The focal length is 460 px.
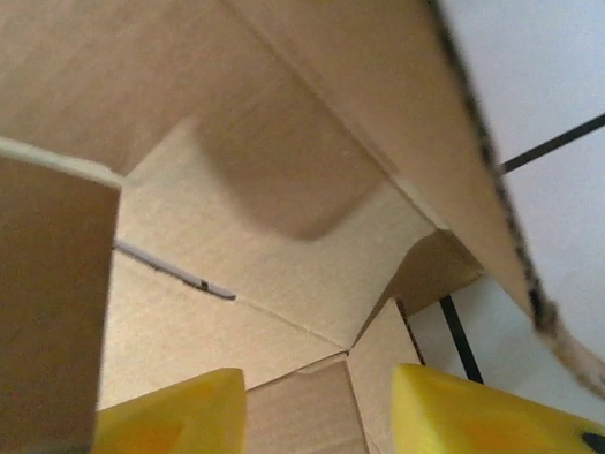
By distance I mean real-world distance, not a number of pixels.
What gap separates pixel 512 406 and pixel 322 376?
9.6 centimetres

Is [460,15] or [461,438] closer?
[461,438]

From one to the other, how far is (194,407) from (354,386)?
0.09m

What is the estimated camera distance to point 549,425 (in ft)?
0.21

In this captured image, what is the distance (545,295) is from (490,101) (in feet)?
0.23

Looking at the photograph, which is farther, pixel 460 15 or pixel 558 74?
pixel 460 15

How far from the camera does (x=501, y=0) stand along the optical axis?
0.17m

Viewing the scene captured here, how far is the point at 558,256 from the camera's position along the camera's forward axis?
0.423 feet

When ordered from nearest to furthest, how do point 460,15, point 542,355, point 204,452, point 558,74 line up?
point 204,452 < point 542,355 < point 558,74 < point 460,15

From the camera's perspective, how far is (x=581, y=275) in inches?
4.89

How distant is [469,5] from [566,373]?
138 millimetres

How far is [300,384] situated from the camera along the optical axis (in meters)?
0.16

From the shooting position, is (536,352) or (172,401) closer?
(172,401)

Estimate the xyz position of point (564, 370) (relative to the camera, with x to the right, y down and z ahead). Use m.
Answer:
(0.069, 0.038, 0.119)

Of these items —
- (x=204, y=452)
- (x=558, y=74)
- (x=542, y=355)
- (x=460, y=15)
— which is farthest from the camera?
(x=460, y=15)

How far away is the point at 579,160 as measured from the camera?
134mm

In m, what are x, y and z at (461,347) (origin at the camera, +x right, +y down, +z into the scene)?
(0.048, 0.036, 0.136)

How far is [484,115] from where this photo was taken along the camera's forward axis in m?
0.16

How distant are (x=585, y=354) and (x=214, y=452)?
0.10 m

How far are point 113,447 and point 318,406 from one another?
0.10m

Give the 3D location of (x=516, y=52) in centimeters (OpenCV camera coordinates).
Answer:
(7.5, -6.1, 15.7)

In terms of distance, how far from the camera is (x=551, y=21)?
0.503 feet

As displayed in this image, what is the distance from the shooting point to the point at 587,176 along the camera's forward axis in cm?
13.1
